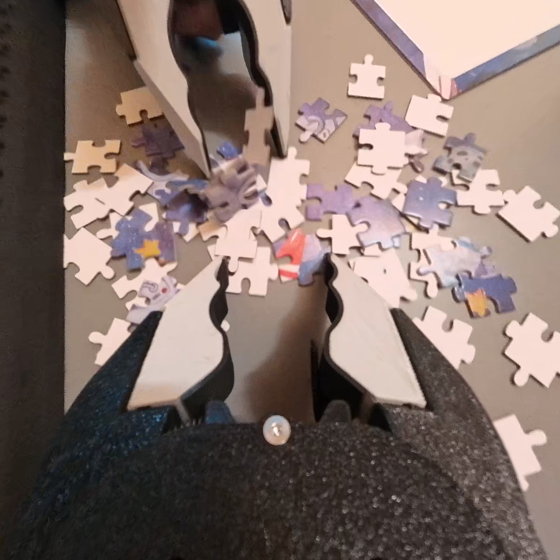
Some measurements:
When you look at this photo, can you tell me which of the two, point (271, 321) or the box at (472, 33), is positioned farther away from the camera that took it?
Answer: The box at (472, 33).
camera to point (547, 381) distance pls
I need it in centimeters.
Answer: 13.3 cm.
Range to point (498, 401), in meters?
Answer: 0.133 m.
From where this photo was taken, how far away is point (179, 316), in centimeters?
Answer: 8.7 cm.
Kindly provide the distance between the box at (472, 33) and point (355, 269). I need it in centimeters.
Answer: 23.0 cm.
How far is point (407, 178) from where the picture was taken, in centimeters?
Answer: 16.6 cm.
